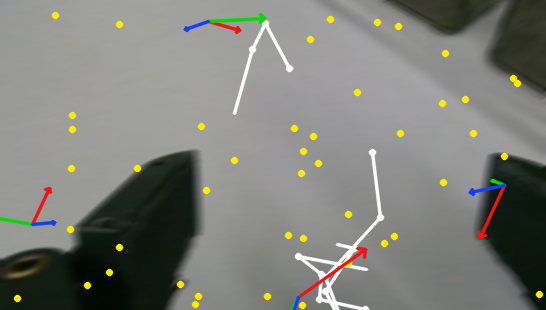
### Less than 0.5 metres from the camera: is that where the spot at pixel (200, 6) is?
Yes.

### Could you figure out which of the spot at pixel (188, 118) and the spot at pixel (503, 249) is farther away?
The spot at pixel (188, 118).

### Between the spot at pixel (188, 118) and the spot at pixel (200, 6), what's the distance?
0.087 metres.

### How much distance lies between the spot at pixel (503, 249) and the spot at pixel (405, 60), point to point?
0.127 metres.

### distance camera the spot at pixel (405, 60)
0.192 metres.

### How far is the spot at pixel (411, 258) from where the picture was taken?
0.136 metres.

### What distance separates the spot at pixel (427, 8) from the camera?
0.201 metres.

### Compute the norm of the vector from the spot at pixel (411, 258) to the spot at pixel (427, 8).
0.136 metres.

